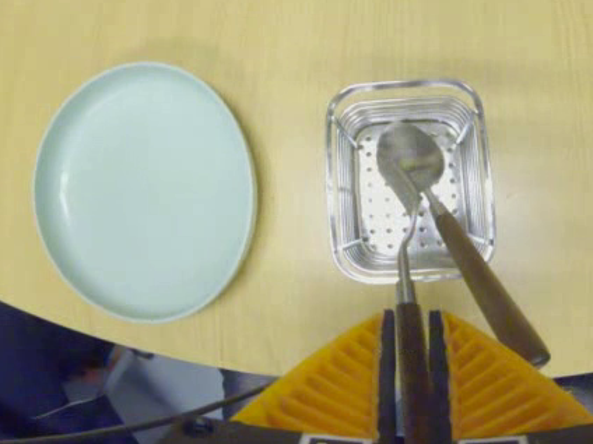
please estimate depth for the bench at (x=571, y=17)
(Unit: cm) 24
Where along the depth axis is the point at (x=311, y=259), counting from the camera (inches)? 12
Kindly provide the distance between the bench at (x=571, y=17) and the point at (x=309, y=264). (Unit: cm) 27
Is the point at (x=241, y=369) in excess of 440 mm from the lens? nope
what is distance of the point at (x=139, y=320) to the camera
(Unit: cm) 31
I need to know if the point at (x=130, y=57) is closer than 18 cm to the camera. nope
